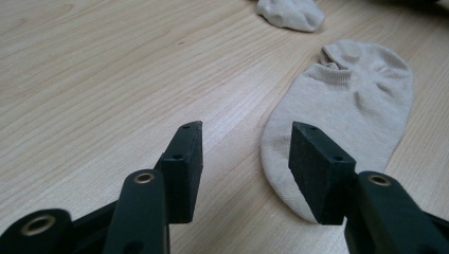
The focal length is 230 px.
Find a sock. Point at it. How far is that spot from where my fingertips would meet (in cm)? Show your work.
Where the fingertips would meet: pixel (244, 142), depth ≈ 11.4 cm
Sock: pixel (348, 97), depth ≈ 18.1 cm
Forward = object depth - fingertip depth = 18.1 - 11.4 = 6.7 cm
Right of the fingertips ≈ 8.9 cm
Down from the fingertips ≈ -3.1 cm
Straight-line distance = sqrt(forward^2 + right^2 + down^2) = sqrt(6.7^2 + 8.9^2 + (-3.1)^2) = 11.6 cm
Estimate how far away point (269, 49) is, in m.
0.215
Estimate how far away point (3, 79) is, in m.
0.172
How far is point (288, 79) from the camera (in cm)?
19.5
